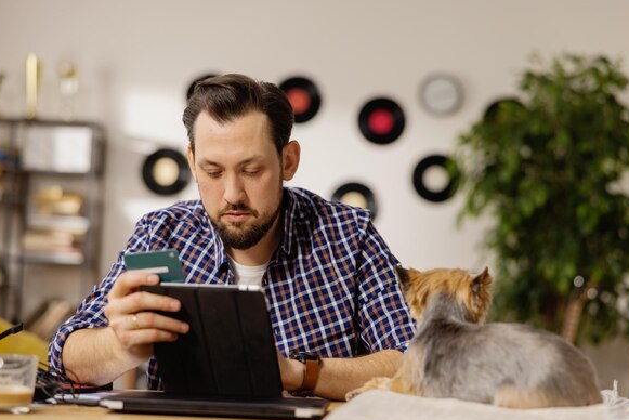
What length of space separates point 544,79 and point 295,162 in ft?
11.7

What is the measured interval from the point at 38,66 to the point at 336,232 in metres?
4.58

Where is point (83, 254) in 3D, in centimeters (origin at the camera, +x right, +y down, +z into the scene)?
(-152, 30, 615)

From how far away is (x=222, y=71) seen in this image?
21.3ft

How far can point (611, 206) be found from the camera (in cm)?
523

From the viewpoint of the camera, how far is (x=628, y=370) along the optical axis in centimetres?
606

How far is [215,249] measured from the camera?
7.04 feet

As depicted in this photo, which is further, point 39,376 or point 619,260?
point 619,260

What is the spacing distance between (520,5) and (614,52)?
0.71m

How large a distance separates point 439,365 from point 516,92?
204 inches

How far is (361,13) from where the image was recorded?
6440 mm

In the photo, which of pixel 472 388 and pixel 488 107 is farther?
pixel 488 107

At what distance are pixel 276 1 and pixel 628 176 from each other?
8.76ft

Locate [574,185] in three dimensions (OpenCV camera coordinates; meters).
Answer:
(1.46, -0.14, 5.25)

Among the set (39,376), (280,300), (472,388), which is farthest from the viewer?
(280,300)

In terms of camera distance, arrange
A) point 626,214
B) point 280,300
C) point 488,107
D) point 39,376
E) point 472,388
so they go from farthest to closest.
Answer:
point 488,107 → point 626,214 → point 280,300 → point 39,376 → point 472,388

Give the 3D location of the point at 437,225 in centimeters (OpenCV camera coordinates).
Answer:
(83, 11, 630)

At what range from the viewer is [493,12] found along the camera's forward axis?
637cm

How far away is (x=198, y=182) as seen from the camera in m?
2.00

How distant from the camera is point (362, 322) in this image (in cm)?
214

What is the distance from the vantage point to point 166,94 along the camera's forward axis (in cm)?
643

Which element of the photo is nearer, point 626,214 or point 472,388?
point 472,388

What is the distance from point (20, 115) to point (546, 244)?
367cm
